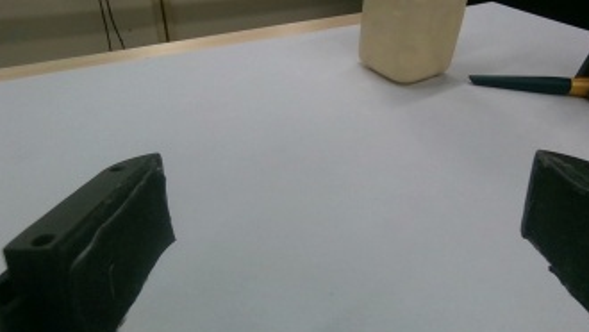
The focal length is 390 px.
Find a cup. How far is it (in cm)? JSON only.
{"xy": [416, 2], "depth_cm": 34.3}
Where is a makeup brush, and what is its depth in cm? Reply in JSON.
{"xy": [575, 86], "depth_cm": 38.3}
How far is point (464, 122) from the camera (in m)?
0.341
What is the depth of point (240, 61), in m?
0.429
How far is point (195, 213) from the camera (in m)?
0.236
